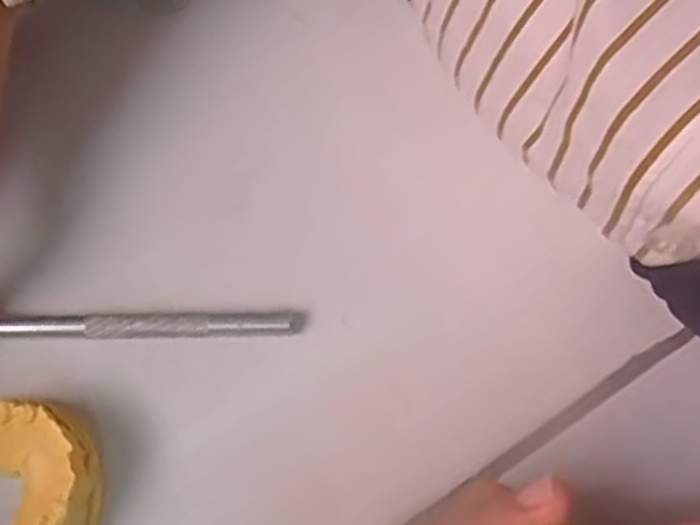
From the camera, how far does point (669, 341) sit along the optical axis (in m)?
0.273

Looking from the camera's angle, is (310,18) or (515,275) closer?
(515,275)

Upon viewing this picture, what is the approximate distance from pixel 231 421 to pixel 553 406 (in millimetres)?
99

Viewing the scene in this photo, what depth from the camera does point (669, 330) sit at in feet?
0.900

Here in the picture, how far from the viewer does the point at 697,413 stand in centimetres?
26.4

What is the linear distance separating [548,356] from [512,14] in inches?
4.18

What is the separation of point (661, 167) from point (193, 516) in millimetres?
161

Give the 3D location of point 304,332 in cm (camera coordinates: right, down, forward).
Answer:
(-1.5, 2.3, 26.8)

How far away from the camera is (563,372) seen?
0.268 metres

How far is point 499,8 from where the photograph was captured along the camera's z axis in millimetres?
234

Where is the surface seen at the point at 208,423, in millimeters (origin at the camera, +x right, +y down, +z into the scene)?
(-45, 51, 256)

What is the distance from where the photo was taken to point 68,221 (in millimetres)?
279

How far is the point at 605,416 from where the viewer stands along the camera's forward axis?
0.865ft

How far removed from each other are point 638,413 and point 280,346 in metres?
0.110

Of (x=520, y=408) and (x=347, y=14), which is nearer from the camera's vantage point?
(x=520, y=408)

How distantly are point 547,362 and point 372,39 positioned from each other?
137mm

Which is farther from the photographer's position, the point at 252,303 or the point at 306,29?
the point at 306,29

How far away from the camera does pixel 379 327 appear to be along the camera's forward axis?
27.0 centimetres

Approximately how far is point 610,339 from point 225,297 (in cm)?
12.3

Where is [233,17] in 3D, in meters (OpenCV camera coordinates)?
(-0.046, -0.096, 0.314)

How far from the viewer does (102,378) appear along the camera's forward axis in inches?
10.03
